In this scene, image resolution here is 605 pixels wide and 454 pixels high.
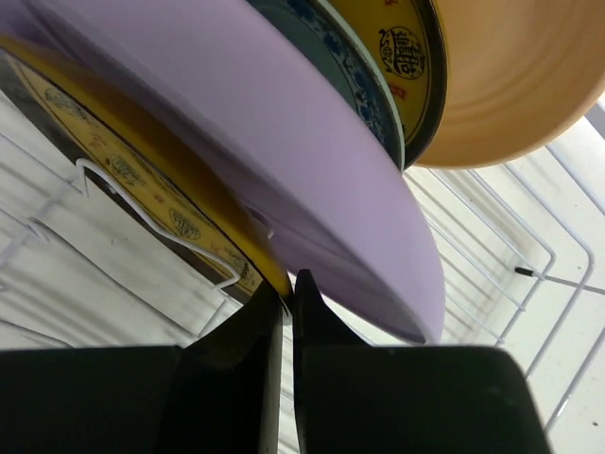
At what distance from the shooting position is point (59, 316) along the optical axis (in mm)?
222

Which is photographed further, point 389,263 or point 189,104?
point 389,263

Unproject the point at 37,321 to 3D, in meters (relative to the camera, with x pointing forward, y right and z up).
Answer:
(0.219, -0.159, -0.054)

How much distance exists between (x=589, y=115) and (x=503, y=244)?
143 millimetres

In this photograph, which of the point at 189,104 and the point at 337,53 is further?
the point at 337,53

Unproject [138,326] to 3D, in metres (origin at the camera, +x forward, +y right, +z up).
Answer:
(0.235, -0.105, -0.061)

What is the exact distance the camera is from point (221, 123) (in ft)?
0.231

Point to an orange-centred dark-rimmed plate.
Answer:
(124, 160)

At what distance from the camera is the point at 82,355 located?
33 millimetres

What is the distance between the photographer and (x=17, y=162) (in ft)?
0.698

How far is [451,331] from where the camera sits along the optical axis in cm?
29.8

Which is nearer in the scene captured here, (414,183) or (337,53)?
(337,53)

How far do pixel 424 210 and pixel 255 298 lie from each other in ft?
0.687

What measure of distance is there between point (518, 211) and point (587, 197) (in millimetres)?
79

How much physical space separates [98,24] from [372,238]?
2.69 inches

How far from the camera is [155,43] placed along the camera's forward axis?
0.068m

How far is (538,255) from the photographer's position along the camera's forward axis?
0.319 m

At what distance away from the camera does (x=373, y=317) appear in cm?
13.3
